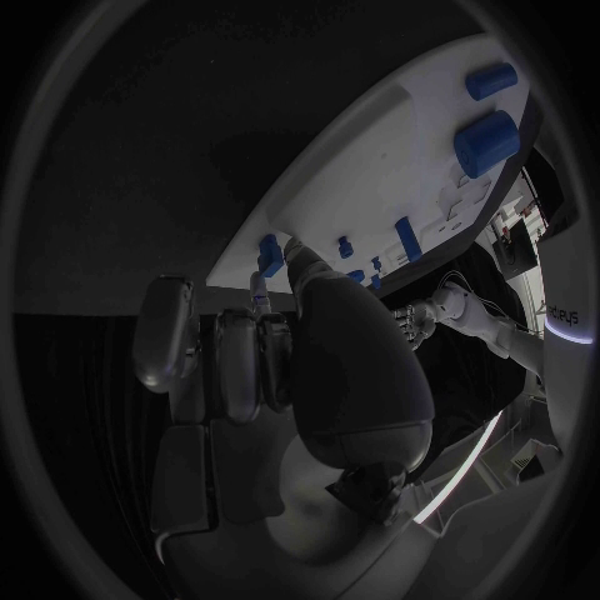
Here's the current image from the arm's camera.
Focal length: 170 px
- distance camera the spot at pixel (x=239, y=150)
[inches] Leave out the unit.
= 3.1
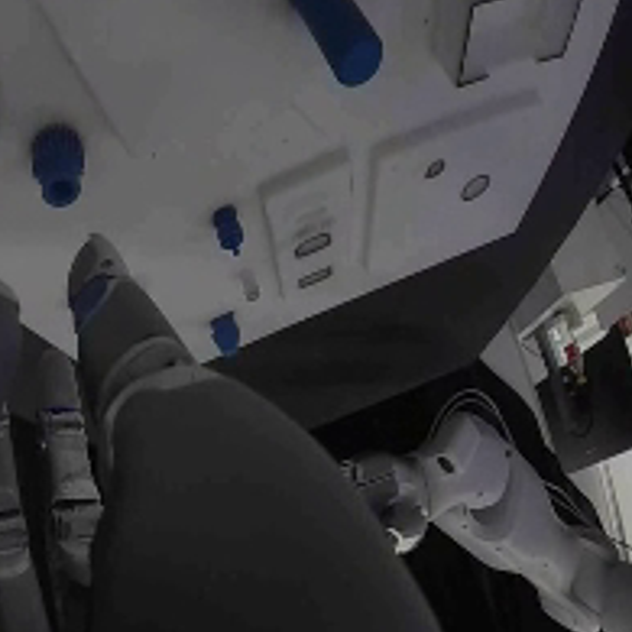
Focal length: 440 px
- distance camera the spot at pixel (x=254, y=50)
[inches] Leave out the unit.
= 6.0
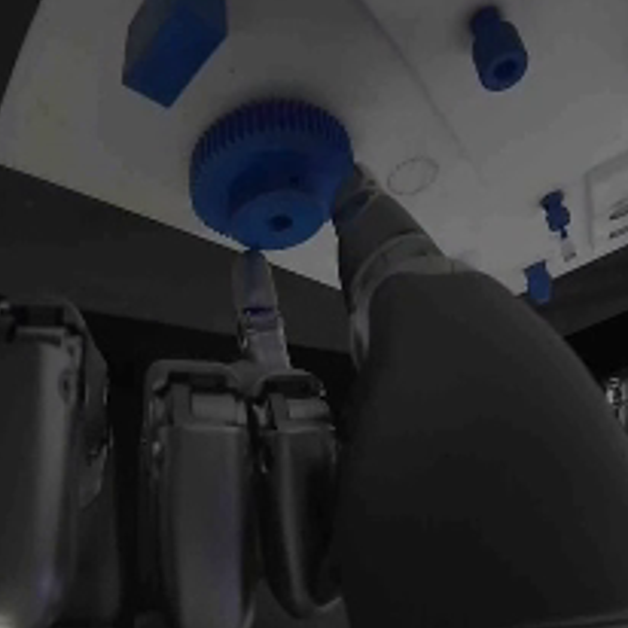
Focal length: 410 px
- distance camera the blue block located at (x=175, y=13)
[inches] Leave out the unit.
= 2.6
